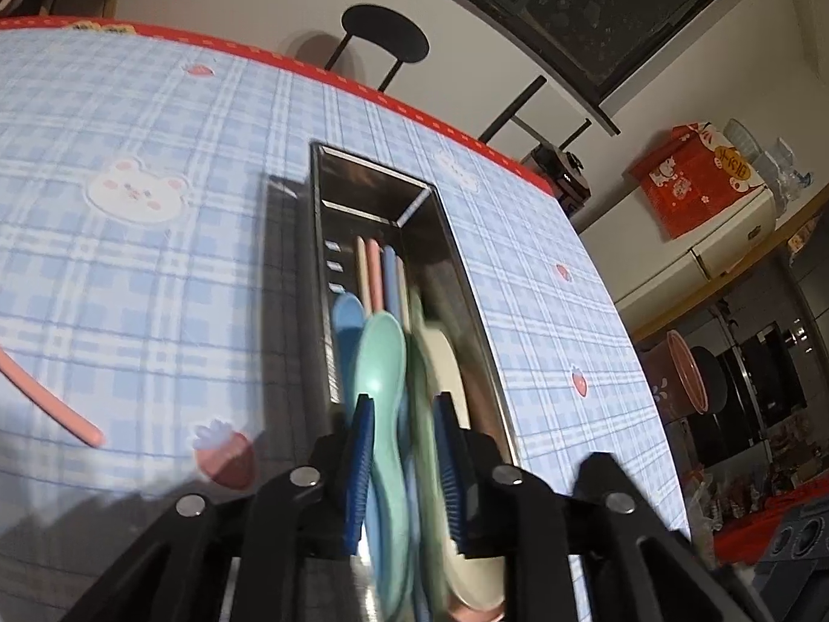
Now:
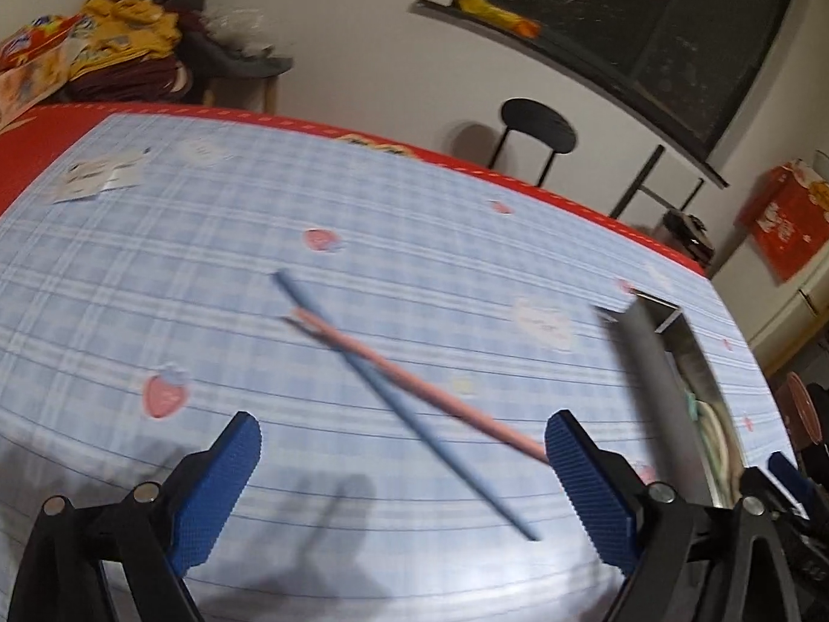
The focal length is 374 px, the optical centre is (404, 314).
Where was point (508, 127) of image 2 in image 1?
[349, 33]
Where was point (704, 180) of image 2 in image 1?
[591, 121]
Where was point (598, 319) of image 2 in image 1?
[259, 189]
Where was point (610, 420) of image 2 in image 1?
[175, 339]
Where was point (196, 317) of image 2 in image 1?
out of view
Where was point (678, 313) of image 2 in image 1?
[427, 193]
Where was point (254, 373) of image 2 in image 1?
out of view
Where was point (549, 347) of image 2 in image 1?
[117, 219]
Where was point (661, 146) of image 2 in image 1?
[543, 78]
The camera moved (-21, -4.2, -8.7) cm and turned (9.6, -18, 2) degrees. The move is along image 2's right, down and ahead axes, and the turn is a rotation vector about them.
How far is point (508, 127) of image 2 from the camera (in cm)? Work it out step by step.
Match in image 1: (349, 33)
Lens distortion: too large to triangulate
Estimated depth ≈ 95.4 cm
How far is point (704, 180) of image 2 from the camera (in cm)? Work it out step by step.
Match in image 1: (591, 121)
Lens distortion: too large to triangulate
Estimated depth ≈ 121.8 cm
